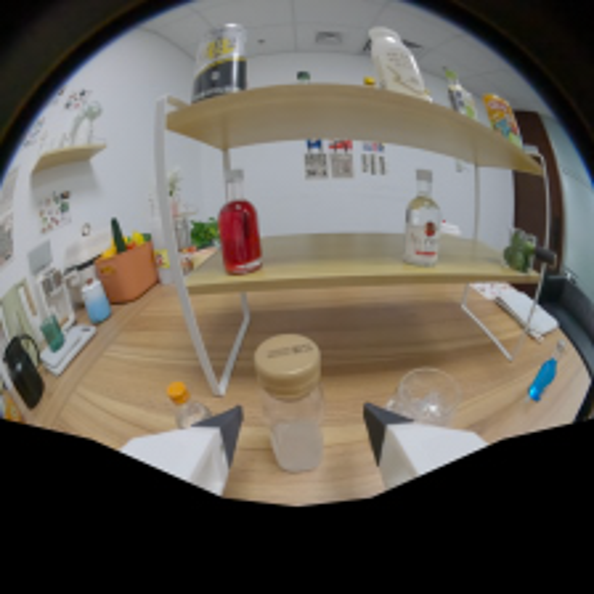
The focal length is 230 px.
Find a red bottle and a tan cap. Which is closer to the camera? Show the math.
Red bottle: pixel (237, 218), depth ≈ 19.4 cm
Tan cap: pixel (287, 367), depth ≈ 12.1 cm
Comparison: 12.1 < 19.4
Closer to the camera: tan cap
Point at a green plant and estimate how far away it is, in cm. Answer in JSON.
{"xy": [202, 234], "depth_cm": 129.7}
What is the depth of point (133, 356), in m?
0.344
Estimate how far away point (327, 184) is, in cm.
179.2
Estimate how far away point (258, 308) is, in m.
0.489
